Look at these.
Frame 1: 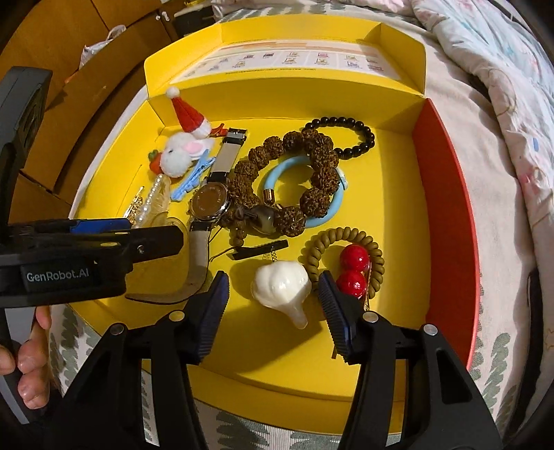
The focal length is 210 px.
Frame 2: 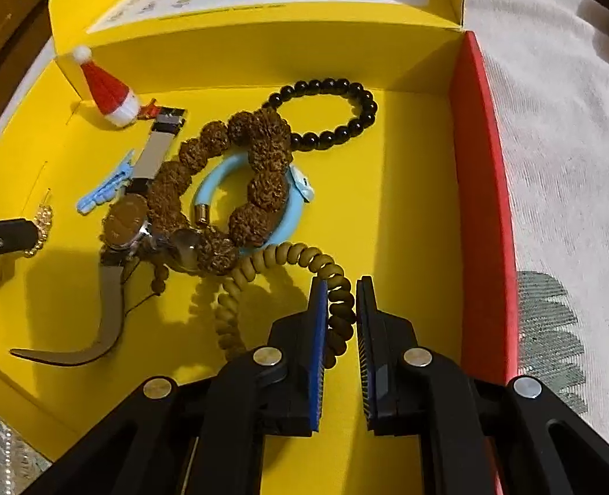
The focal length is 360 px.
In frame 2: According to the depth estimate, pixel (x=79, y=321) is 0.18 m from the camera.
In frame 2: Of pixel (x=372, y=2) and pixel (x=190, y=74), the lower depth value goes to pixel (x=372, y=2).
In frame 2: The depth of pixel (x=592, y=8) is 0.20 m.
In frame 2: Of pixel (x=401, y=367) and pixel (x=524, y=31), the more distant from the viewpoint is pixel (x=524, y=31).
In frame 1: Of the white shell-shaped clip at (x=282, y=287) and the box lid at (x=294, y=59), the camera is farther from the box lid.
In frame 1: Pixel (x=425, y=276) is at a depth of 0.13 m.
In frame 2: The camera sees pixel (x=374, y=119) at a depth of 0.20 m.
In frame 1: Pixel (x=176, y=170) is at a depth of 0.18 m.
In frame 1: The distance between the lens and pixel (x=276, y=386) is 0.11 m.
